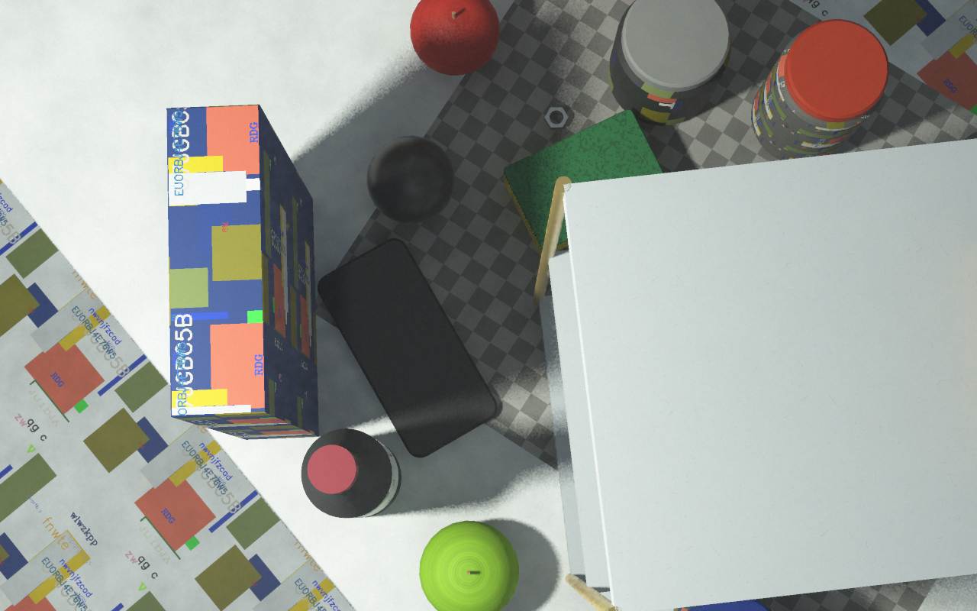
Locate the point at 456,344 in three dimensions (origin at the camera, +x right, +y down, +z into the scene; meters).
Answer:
(-0.024, 0.029, 1.204)

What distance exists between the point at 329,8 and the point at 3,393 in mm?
850

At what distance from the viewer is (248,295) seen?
0.93 metres

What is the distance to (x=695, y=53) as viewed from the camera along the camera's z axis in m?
1.13

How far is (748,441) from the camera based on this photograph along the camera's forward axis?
77.3cm

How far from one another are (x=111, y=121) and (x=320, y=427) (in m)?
0.29

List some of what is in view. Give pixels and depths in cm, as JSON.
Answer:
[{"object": "nut", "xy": [559, 111], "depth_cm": 122.9}, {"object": "jar", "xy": [820, 90], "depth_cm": 109.3}]

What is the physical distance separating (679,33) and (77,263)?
0.49 m

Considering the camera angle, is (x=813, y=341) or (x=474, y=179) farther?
(x=474, y=179)

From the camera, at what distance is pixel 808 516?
768 mm

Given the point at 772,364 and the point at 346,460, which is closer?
the point at 772,364

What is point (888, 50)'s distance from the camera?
193.5cm

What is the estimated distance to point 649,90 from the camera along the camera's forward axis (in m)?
1.15

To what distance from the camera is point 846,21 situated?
1099 mm

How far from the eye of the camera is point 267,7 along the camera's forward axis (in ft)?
4.09

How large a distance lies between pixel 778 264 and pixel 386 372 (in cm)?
47.7

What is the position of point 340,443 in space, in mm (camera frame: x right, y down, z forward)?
(-97, 90, 1033)

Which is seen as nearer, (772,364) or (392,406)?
(772,364)
